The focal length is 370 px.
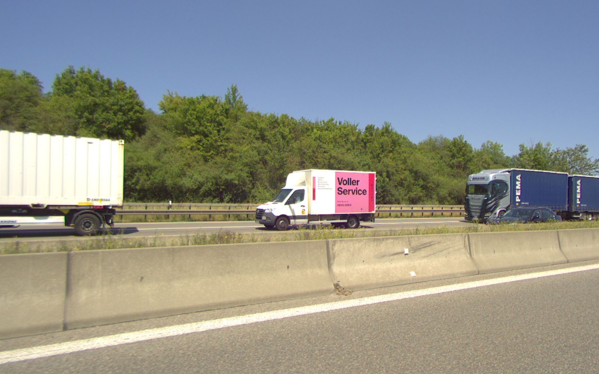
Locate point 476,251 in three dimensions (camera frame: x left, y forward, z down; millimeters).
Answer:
(-3784, 7585, 1325)

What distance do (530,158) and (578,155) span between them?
7495 millimetres

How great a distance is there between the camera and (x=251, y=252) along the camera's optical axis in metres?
5.40

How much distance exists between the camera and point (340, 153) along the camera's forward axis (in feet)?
141

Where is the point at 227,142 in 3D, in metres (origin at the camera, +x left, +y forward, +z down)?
(7.61, 39.91, -4.62)

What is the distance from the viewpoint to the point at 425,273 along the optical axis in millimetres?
6647

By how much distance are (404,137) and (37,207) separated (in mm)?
56915

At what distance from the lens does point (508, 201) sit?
26825 millimetres

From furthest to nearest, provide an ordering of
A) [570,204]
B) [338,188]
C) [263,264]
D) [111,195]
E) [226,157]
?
1. [226,157]
2. [570,204]
3. [338,188]
4. [111,195]
5. [263,264]

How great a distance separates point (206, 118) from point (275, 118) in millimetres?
8158

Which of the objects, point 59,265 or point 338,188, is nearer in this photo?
point 59,265

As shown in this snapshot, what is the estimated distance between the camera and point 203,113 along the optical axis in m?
41.2

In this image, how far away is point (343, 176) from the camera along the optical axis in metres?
20.3

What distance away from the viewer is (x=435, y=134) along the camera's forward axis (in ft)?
217

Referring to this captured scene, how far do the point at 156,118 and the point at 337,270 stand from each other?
4063cm

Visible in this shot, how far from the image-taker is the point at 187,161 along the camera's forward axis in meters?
37.2

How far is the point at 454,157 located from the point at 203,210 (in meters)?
48.7

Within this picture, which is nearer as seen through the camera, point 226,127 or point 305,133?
point 226,127

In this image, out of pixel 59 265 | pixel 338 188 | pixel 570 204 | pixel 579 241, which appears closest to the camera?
pixel 59 265

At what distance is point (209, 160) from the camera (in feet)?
125

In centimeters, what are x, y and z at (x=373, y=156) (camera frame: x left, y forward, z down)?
(-955, 4682, -378)

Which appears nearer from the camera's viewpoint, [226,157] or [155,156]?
[155,156]

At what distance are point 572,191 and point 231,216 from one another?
29.2 m
